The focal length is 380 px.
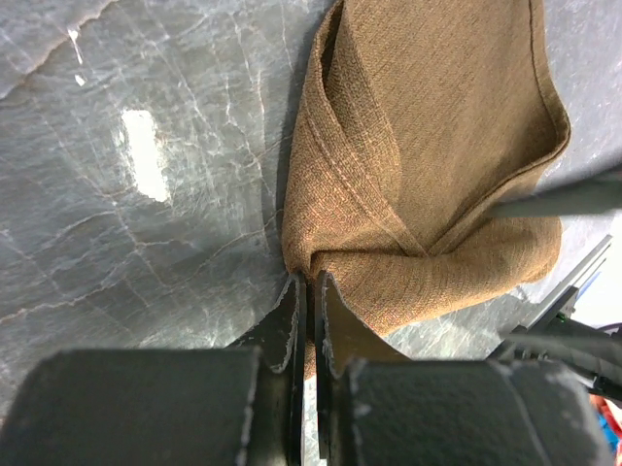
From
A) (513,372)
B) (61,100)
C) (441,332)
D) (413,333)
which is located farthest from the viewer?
(441,332)

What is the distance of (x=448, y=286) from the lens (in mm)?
195

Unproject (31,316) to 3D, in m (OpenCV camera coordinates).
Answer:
(-0.073, 0.021, 0.097)

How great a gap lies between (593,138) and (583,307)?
0.346m

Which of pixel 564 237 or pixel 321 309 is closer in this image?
pixel 321 309

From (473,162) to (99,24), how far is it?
20.3cm

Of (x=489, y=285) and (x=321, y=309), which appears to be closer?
(x=321, y=309)

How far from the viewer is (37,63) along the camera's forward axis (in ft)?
0.272

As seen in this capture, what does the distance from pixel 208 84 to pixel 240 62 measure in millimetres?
13

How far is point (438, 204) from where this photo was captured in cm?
21.5

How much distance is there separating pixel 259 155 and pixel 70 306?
0.234ft

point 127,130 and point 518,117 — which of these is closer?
point 127,130

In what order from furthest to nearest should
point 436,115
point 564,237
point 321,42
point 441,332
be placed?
point 564,237 > point 441,332 > point 436,115 > point 321,42

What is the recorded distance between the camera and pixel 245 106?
0.120 metres

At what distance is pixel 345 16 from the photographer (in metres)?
0.129

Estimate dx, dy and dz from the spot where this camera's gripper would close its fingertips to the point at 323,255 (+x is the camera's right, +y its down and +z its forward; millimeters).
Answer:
(4, -10, 6)

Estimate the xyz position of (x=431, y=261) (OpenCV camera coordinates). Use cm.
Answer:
(6.2, 1.4, 20.4)

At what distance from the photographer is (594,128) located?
1.289 ft

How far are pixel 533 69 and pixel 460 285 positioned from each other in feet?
0.514

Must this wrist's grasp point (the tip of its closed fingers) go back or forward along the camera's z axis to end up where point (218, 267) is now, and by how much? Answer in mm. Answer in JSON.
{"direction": "back", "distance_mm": 18}

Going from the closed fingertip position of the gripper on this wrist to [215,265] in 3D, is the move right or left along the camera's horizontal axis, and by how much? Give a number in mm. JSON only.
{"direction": "left", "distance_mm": 33}

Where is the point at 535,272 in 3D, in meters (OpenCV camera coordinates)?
(0.145, 0.025, 0.251)

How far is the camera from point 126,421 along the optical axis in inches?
1.20

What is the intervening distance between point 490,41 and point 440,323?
0.602 ft

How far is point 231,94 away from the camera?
115 millimetres

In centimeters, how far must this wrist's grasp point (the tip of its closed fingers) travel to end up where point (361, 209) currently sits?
3.4

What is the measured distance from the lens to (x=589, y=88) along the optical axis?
0.342 m
